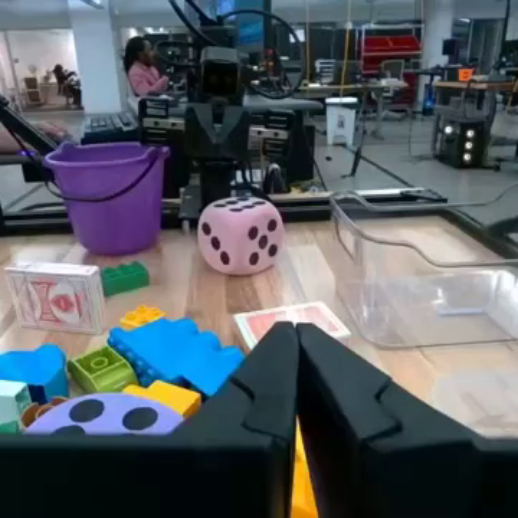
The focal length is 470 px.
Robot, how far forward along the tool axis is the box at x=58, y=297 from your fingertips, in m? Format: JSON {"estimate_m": 0.312}
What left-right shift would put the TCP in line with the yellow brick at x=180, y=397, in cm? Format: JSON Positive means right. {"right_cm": -6.0}
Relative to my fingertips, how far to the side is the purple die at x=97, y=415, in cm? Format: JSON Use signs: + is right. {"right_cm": -8.8}
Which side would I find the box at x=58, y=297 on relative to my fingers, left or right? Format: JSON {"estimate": "left"}
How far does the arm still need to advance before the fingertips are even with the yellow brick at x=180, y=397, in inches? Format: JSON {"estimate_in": 6.7}
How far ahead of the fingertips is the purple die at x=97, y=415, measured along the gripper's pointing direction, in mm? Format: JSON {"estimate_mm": 94}
